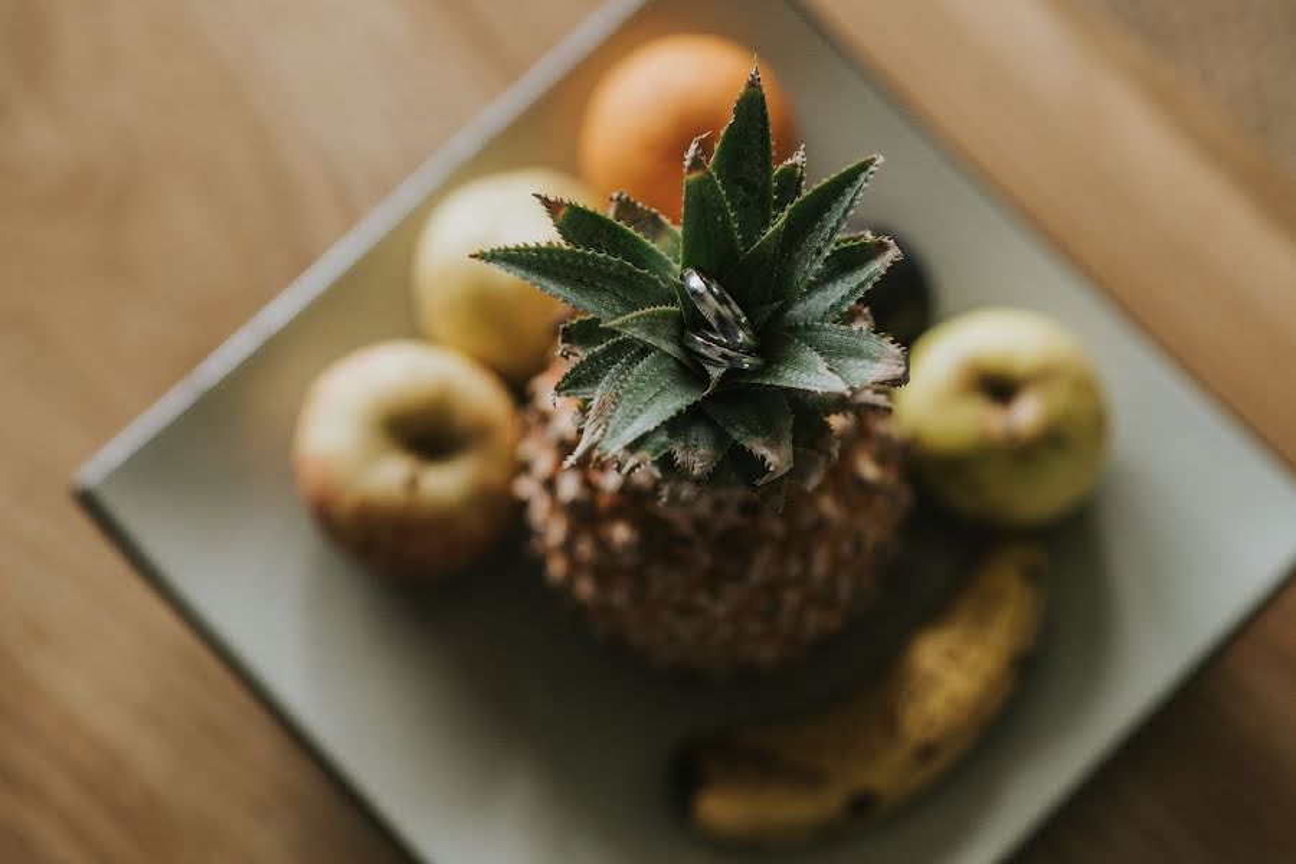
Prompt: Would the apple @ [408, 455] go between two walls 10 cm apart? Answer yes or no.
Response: Yes

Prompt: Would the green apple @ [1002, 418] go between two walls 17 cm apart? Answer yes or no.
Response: Yes

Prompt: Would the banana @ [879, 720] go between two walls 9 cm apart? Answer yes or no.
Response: Yes

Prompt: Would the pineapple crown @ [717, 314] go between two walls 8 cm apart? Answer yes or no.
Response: No

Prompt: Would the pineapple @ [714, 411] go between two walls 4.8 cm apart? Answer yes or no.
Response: No

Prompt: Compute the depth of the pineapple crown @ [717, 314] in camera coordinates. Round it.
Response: Approximately 53 cm.

